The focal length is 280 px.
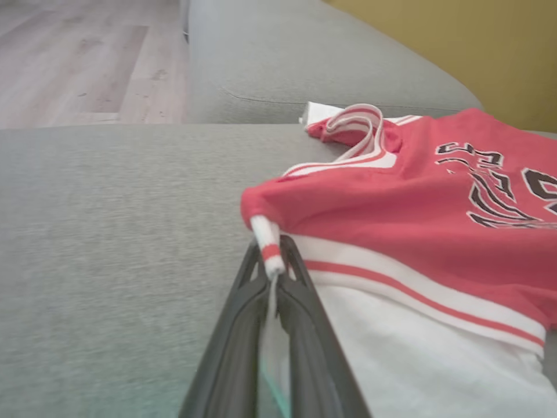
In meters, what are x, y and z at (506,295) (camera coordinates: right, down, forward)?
(0.108, 0.041, 0.132)

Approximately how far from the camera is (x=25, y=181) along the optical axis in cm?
17.7

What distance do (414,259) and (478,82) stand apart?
692 millimetres

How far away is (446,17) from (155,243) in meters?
0.889

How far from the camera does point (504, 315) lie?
12.5 cm

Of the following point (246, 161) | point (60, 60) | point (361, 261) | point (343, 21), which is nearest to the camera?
point (361, 261)

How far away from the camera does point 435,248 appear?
0.137m

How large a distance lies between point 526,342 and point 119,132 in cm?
30.6

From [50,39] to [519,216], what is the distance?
2.028m

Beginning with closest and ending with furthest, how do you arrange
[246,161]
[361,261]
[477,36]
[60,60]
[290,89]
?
[361,261] < [246,161] < [290,89] < [477,36] < [60,60]

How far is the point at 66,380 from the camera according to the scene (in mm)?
99

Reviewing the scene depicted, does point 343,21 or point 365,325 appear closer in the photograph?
point 365,325

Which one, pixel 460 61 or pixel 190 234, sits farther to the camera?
pixel 460 61

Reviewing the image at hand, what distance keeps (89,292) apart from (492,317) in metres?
0.184

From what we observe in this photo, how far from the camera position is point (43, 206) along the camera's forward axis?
0.161 m

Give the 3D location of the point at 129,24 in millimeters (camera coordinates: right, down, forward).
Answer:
(-934, -1163, 1767)

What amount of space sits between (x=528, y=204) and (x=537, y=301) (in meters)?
0.102

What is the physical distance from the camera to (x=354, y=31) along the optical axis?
728 mm

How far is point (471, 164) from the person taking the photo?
23.6 centimetres

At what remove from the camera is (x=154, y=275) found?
136mm

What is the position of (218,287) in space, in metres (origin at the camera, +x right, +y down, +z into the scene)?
(-0.029, 0.038, 0.136)

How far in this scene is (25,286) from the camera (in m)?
0.123

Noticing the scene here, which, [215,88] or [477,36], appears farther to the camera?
[477,36]
